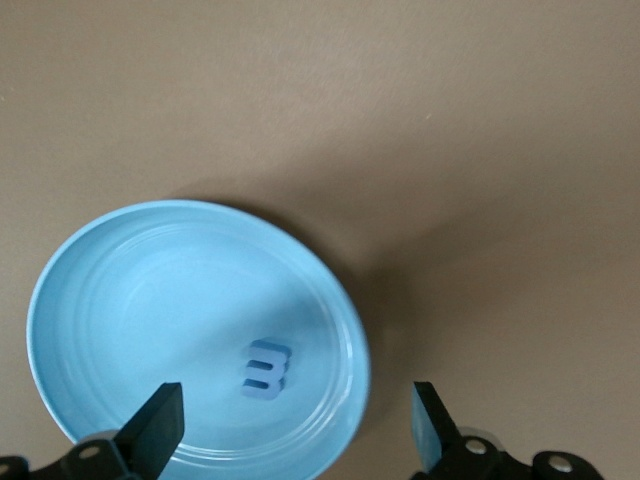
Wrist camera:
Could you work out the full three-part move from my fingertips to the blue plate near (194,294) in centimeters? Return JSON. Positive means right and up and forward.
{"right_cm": -7, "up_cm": 3, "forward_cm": 6}
